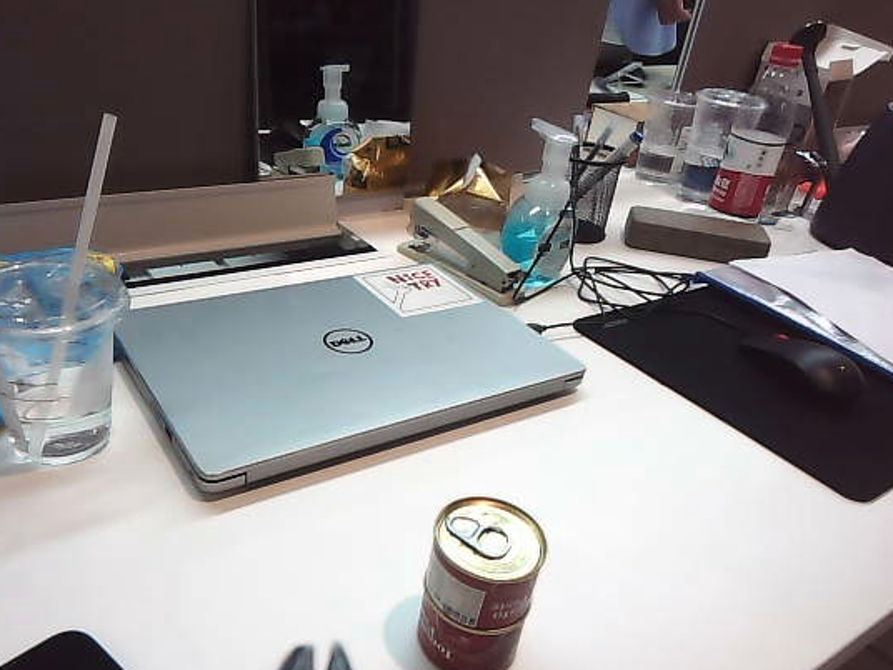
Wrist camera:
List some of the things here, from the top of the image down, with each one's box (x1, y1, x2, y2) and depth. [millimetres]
- plastic bottle: [708, 43, 803, 218], 915 mm
- plastic bottle: [755, 43, 813, 223], 1043 mm
- plastic bottle: [303, 65, 360, 180], 867 mm
- clear plastic cup: [680, 88, 766, 203], 1000 mm
- clear plastic cup: [635, 92, 696, 182], 1091 mm
- white drinking straw: [37, 113, 117, 453], 462 mm
- plastic bottle: [501, 118, 576, 287], 765 mm
- stapler: [398, 197, 525, 305], 794 mm
- silver laptop: [117, 267, 585, 493], 538 mm
- black computer mouse: [740, 333, 866, 403], 633 mm
- small brown can: [425, 497, 546, 630], 353 mm

